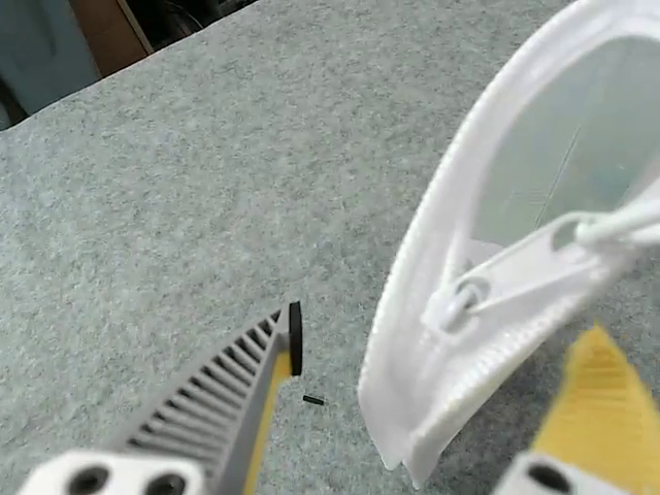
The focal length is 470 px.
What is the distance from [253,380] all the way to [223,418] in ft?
0.04

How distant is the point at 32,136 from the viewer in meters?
0.43

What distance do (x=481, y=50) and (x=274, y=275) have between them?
0.836 ft

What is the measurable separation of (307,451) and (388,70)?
11.82 inches

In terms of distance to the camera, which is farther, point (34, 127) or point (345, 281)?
point (34, 127)

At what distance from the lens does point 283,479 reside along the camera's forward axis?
264mm

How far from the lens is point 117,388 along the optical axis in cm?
30.3

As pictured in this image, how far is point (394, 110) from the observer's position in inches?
14.72

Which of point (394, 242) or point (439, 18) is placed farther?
point (439, 18)

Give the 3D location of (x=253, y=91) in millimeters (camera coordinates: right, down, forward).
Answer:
(-56, -133, 411)

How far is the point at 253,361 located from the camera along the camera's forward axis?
0.11 metres

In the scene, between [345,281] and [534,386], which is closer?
[534,386]

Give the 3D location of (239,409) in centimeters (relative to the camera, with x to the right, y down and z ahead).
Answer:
(-1.5, 3.2, 9.1)

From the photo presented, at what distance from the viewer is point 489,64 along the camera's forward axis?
38.1 centimetres

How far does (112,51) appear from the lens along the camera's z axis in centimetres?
101.8

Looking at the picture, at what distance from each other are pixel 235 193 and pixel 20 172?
202mm

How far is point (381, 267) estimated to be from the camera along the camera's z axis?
31.4 cm

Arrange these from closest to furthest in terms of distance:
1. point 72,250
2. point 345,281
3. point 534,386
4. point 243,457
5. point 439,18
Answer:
1. point 243,457
2. point 534,386
3. point 345,281
4. point 72,250
5. point 439,18

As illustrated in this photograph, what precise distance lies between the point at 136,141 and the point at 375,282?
24.4cm

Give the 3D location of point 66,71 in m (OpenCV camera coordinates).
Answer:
(-0.431, -0.295, 0.810)

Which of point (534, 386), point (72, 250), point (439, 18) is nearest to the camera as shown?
point (534, 386)

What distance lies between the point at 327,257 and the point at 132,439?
24.4 cm

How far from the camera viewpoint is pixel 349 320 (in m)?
0.30
